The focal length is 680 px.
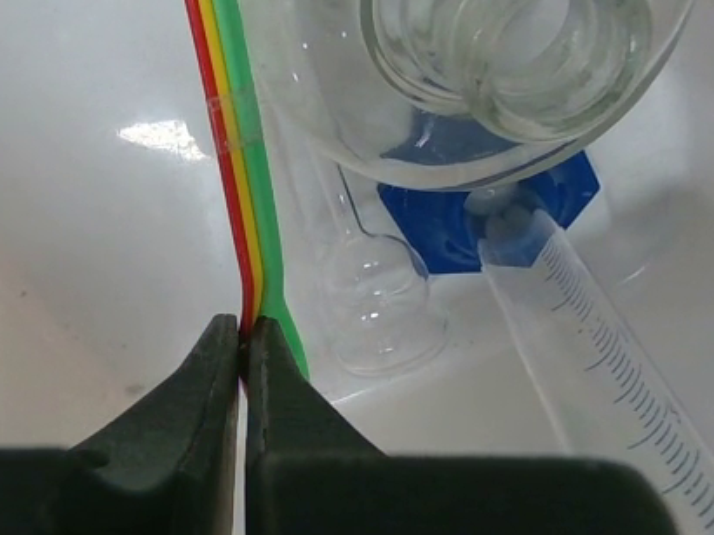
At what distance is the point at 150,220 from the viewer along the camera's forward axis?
0.19 meters

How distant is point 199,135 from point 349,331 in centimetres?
8.0

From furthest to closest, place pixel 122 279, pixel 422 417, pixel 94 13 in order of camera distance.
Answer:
pixel 422 417, pixel 122 279, pixel 94 13

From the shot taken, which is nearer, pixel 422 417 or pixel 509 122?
pixel 509 122

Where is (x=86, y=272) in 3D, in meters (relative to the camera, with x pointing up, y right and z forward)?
(-0.002, -0.081, 0.196)

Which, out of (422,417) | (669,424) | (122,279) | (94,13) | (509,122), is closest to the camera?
(509,122)

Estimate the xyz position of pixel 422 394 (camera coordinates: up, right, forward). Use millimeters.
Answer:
(-43, 21, 234)

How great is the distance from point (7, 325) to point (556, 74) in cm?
17.0

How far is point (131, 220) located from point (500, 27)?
0.13 metres

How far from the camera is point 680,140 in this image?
7.55 inches

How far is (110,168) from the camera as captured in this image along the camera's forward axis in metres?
0.18

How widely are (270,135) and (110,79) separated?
0.143 ft

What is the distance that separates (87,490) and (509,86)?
7.5cm

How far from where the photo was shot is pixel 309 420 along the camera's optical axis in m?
0.09

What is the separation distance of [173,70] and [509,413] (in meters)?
0.16

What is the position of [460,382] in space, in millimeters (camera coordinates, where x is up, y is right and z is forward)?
(-38, 34, 233)

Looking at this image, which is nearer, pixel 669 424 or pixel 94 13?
pixel 669 424

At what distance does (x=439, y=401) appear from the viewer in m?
0.24

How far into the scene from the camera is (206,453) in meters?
0.07

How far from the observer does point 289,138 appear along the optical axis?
180 mm

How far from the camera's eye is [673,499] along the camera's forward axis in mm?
111

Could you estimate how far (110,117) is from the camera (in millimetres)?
171

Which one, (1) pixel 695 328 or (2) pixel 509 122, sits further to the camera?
(1) pixel 695 328
